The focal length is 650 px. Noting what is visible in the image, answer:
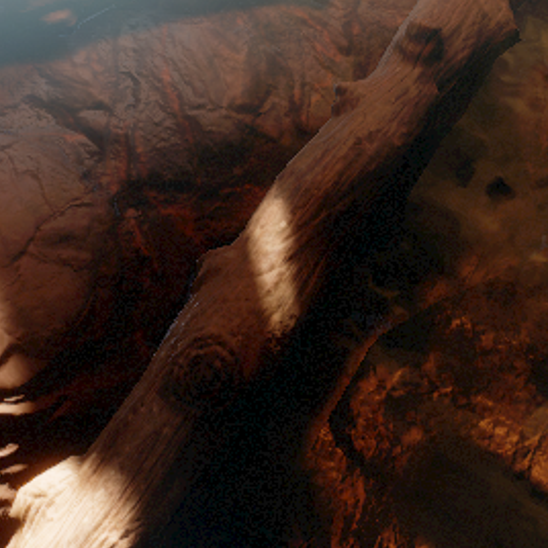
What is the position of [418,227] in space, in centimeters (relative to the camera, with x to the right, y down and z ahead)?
(60, -20, 266)

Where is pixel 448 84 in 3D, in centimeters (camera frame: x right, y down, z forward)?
(63, -68, 221)

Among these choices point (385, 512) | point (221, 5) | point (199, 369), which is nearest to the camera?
point (199, 369)

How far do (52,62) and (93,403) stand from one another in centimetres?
113

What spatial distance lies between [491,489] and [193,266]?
1586mm

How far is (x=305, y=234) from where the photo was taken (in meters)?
2.03

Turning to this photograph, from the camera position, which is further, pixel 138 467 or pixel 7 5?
pixel 7 5

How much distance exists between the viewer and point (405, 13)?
272 cm

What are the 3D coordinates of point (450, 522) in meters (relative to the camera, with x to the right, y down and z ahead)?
(0.73, 0.98, 2.75)

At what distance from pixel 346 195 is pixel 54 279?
0.95m

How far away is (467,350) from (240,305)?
1.26 m

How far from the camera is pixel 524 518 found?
113 inches

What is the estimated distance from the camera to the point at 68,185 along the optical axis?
7.17ft

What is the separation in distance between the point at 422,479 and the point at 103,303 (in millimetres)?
1446

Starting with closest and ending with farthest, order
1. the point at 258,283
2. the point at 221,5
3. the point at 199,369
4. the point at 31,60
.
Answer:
the point at 199,369 → the point at 258,283 → the point at 31,60 → the point at 221,5

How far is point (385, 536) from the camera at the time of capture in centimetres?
267

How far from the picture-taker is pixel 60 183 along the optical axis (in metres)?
2.18

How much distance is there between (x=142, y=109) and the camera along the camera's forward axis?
227cm

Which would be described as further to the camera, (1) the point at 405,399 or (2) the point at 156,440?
(1) the point at 405,399

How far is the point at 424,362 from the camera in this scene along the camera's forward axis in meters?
2.73

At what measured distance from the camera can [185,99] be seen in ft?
7.64

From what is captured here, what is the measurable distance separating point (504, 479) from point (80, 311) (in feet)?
6.09

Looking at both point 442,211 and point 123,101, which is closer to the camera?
point 123,101
